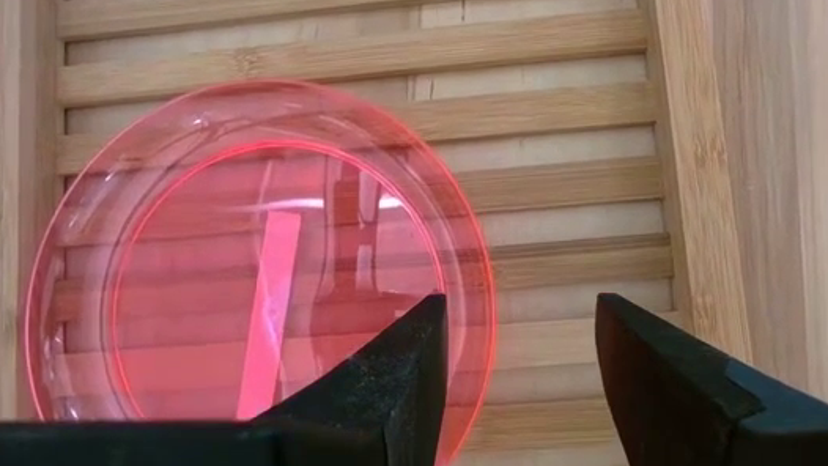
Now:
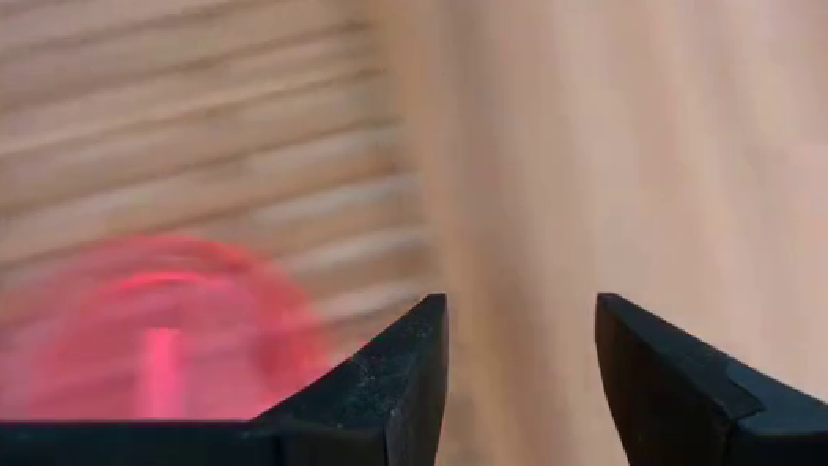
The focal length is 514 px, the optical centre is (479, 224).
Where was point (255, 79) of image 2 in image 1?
out of view
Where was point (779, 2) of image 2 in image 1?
out of view
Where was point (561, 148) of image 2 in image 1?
out of view
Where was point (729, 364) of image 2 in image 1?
on the gripper
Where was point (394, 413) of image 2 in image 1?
on the gripper
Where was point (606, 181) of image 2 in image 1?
out of view
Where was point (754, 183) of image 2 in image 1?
out of view
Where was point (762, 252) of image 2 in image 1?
out of view
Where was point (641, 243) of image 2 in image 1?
out of view
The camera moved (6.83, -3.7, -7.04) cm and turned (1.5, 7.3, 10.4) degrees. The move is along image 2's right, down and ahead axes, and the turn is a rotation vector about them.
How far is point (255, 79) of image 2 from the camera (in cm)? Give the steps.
Same point in image 1: out of view, so can't triangulate
Depth ≈ 26.1 cm
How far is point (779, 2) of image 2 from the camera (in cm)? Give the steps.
Same point in image 1: out of view, so can't triangulate
Depth ≈ 28.6 cm
